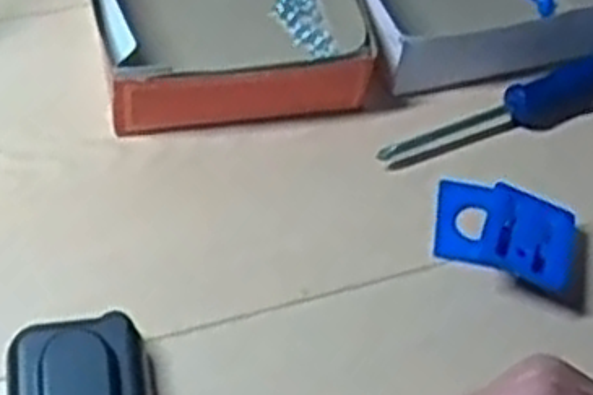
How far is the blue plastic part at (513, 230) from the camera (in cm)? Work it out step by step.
Edge pixels: (435, 208), (577, 253)
Physical size ≈ 6.1 cm
Apparent size = √((577 - 435)² + (253 - 208)²) = 149 px
Focal length ≈ 1100 px
Distance = focal length × physical size / apparent size = 1100 × 6.1 / 149 = 45.0 cm
